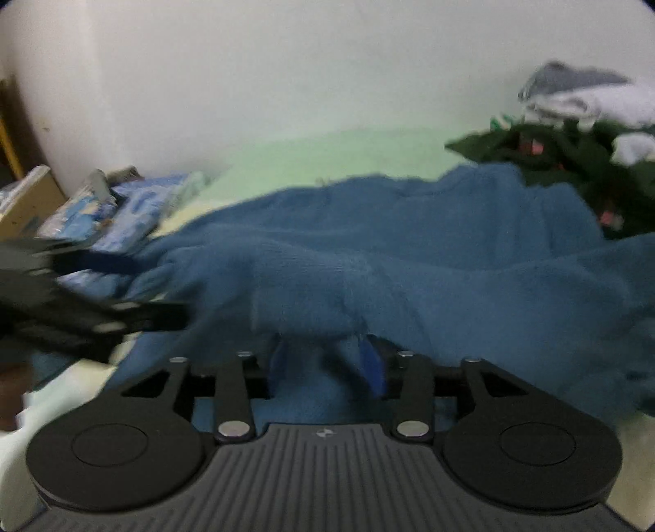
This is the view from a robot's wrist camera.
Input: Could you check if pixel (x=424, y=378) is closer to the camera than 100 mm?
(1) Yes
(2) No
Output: 1
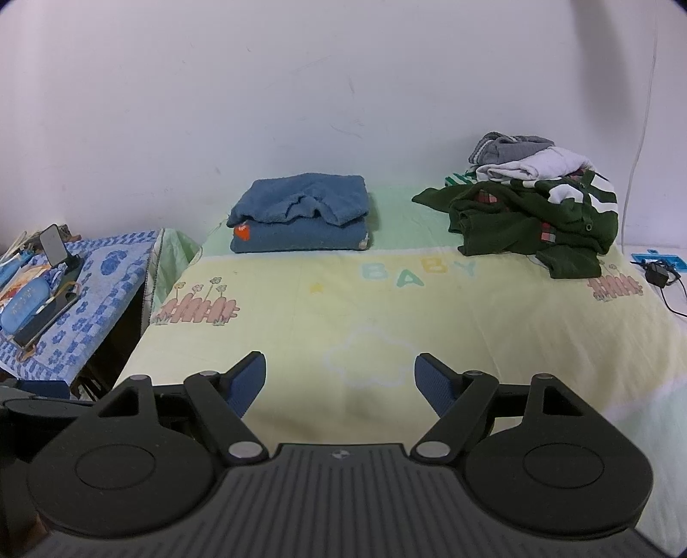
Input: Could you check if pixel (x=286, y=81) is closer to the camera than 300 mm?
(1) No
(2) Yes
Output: 1
